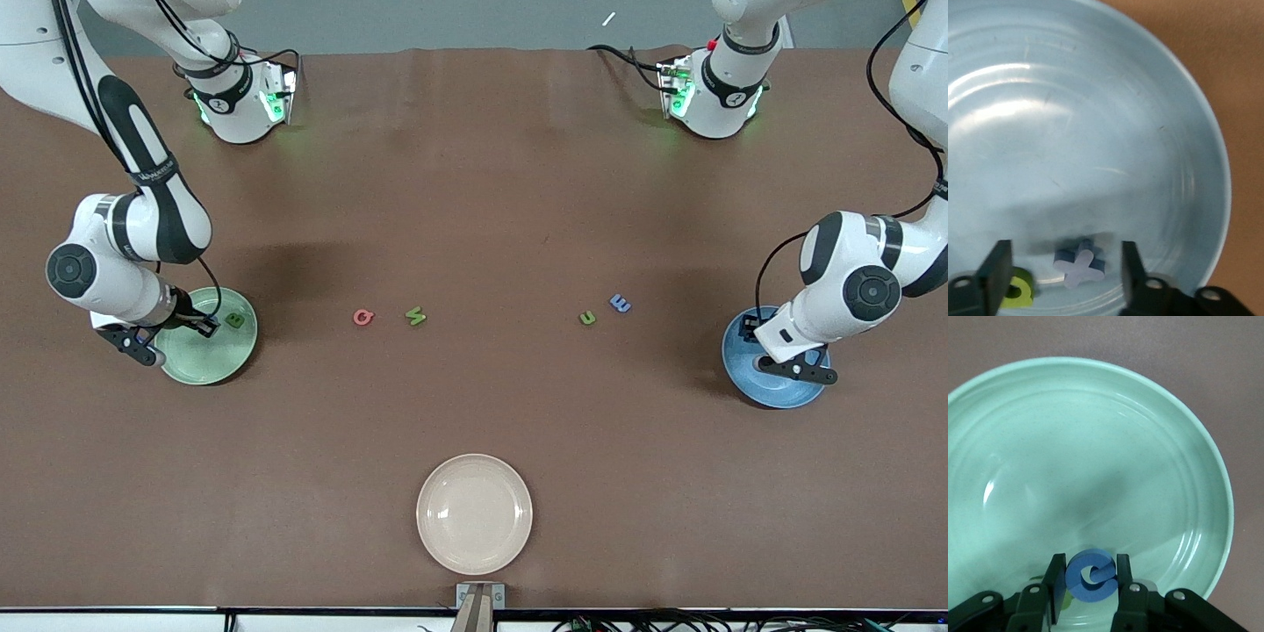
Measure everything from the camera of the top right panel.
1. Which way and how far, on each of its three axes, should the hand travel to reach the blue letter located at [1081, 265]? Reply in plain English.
The three-part move needed to put the fingertips on the blue letter located at [1081, 265] is 1 cm to the right, 0 cm up and 0 cm forward.
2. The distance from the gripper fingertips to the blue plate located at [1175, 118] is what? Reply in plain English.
The blue plate located at [1175, 118] lies roughly 10 cm from the fingertips.
